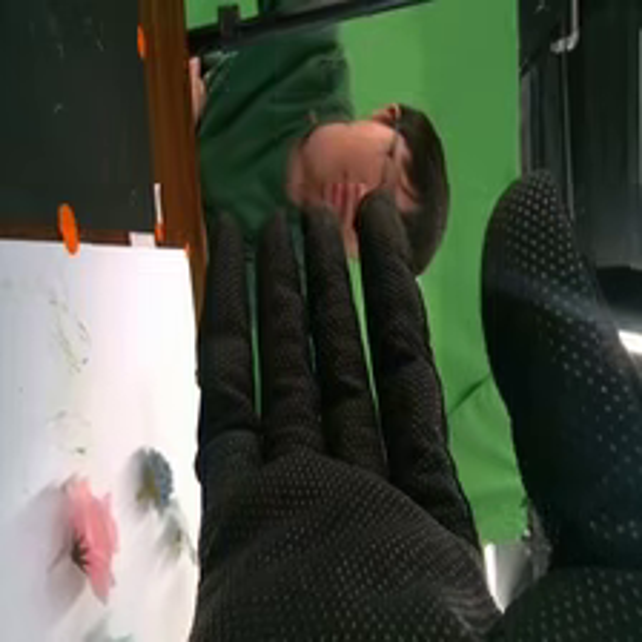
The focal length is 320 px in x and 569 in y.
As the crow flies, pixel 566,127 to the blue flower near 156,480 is 288 cm.
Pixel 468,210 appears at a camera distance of 137 cm.
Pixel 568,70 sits 232 cm from the camera.
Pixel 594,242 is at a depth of 212 cm.
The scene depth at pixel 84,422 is 23 cm.
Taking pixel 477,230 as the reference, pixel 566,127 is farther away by 93 cm.
